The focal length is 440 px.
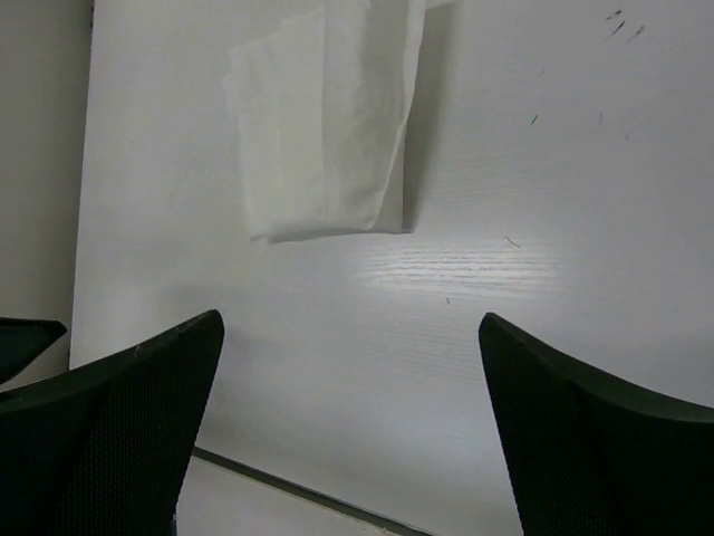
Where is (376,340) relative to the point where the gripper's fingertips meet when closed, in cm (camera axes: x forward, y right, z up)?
(25.4, 1.5, -5.0)

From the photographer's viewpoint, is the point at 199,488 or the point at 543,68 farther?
the point at 199,488

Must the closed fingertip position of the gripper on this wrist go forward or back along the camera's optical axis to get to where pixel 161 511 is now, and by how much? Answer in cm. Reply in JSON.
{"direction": "back", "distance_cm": 4.3}

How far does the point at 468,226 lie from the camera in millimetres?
362

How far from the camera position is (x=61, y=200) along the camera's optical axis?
0.781 metres

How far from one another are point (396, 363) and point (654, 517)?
331 millimetres

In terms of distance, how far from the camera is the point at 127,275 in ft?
2.121

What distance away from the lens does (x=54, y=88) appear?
77.3 centimetres

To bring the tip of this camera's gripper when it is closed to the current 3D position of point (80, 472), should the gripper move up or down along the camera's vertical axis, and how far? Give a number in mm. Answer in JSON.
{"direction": "down", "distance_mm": 18}

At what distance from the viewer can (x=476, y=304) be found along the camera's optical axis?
354 mm

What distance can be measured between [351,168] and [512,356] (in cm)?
28.5

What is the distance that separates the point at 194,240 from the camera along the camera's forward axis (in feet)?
1.843

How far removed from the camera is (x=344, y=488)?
412mm

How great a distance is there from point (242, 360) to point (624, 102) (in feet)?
1.437

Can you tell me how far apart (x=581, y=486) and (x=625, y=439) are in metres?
0.019

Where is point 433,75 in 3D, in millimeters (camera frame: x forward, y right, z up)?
(387, 59, 168)

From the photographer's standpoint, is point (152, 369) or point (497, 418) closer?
point (152, 369)

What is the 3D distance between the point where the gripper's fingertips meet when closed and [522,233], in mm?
231

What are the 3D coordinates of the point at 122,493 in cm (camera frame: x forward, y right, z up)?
(9.0, -5.1, -4.7)

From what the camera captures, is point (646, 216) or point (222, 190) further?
point (222, 190)

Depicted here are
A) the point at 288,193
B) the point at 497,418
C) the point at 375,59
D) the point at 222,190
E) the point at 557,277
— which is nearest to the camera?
the point at 497,418

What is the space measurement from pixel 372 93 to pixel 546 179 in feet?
0.520

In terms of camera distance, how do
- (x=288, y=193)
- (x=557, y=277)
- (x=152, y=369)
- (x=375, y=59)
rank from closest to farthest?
(x=152, y=369), (x=557, y=277), (x=375, y=59), (x=288, y=193)

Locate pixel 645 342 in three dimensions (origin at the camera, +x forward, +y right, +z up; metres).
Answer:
(0.289, 0.185, -0.052)

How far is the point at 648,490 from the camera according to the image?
0.201 ft

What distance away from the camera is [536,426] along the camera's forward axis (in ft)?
0.328

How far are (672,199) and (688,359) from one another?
0.104m
